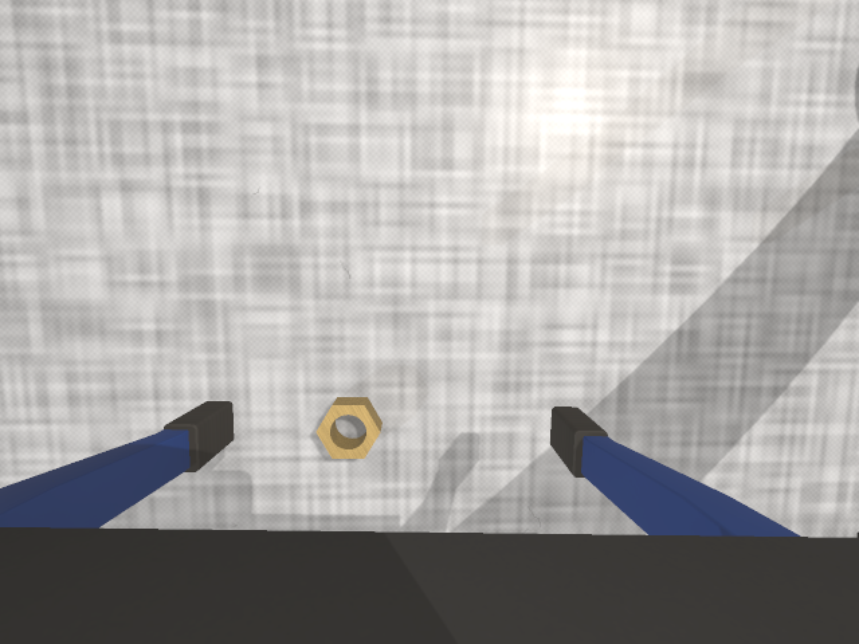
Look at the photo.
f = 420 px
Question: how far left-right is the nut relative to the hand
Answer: Left 0.03m.

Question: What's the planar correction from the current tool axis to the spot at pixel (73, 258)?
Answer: Left 0.15m, then up 0.06m.

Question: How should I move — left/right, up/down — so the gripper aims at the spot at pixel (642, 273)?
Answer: Right 0.12m, then up 0.05m.

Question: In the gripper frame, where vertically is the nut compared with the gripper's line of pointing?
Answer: Down 0.03m.

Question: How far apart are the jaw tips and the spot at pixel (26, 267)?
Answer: 0.19m.

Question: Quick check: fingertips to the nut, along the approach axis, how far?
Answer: 0.05m.

